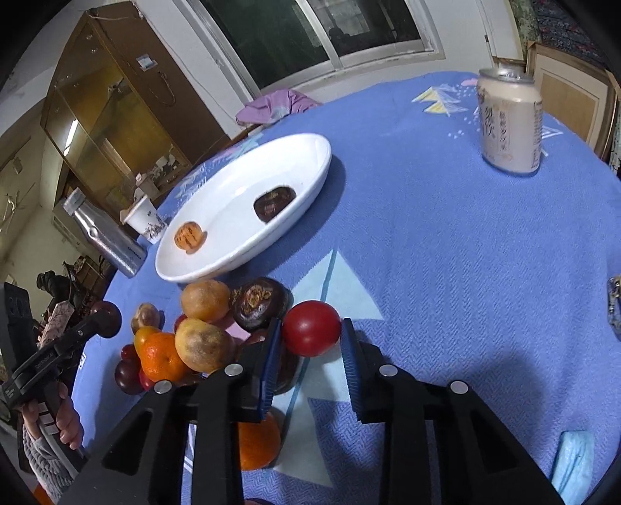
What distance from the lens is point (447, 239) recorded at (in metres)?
0.147

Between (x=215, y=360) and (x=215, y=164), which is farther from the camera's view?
(x=215, y=164)

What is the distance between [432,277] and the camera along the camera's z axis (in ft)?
0.449

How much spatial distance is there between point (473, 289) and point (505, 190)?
10.4 centimetres

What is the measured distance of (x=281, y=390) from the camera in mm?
135

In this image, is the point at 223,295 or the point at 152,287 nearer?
the point at 223,295

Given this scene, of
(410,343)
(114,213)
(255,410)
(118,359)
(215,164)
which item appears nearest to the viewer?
(255,410)

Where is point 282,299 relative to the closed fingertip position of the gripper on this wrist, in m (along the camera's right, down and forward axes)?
(-0.022, -0.012, 0.035)

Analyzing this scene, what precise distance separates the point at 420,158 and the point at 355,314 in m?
0.179

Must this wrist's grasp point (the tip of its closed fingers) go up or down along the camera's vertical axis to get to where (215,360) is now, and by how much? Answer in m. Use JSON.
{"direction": "down", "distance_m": 0.027}

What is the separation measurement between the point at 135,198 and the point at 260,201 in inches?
59.58

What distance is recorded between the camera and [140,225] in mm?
380

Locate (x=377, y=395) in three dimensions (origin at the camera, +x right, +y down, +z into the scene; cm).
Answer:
(2.1, 4.2, 6.8)

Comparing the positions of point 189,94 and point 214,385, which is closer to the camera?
point 214,385

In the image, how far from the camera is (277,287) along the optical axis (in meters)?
0.168

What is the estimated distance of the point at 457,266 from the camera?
13.3cm

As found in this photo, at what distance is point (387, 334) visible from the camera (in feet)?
0.425

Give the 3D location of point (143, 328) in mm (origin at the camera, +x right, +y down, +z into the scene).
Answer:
(-172, 64, 192)

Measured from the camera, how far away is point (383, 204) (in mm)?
196

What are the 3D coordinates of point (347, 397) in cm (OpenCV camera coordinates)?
(2.0, 7.3, 11.7)

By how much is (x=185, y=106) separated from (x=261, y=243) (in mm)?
1385

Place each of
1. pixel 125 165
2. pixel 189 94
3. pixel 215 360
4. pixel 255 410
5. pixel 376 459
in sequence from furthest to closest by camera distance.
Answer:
pixel 125 165 > pixel 189 94 > pixel 215 360 > pixel 376 459 > pixel 255 410

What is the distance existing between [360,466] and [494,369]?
0.277 ft

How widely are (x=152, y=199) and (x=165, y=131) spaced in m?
0.441

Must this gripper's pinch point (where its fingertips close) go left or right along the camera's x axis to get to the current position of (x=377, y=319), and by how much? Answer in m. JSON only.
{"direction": "right", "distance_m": 0.038}

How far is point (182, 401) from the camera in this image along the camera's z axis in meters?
0.061

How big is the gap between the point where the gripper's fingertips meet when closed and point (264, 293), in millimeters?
52
